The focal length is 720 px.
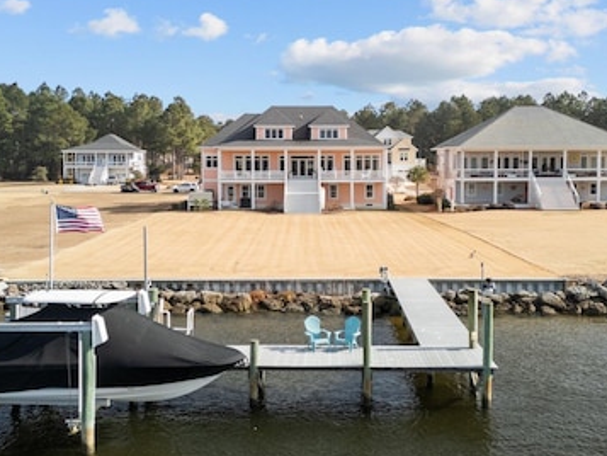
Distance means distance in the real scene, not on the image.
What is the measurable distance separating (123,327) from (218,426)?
2732 millimetres

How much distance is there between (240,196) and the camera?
55187mm

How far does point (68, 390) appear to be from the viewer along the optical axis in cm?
1344

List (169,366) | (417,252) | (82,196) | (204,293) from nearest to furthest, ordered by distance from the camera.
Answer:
(169,366)
(204,293)
(417,252)
(82,196)

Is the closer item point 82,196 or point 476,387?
point 476,387

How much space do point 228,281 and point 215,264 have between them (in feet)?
12.5

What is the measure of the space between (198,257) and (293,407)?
1571 centimetres

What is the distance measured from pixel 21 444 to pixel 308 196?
38.9m

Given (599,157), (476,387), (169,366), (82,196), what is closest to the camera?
(169,366)

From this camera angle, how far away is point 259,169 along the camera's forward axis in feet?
182

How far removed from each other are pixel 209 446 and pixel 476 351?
667 centimetres

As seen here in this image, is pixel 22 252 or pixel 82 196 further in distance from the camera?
pixel 82 196

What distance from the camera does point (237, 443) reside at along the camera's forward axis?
1353 cm

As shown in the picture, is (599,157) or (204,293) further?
(599,157)

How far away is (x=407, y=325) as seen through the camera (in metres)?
21.0

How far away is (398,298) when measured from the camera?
72.9 feet

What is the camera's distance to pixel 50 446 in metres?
13.6

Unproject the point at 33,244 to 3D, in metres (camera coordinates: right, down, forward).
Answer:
(-12.84, 0.77, 34.11)

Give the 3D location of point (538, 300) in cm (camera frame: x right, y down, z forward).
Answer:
(777, 239, 2378)

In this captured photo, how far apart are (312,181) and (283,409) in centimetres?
3858

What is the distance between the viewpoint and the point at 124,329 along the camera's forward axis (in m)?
14.0

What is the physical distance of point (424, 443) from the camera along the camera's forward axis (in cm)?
1350

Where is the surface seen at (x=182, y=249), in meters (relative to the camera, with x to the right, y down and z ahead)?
(-5.50, 0.97, 32.70)
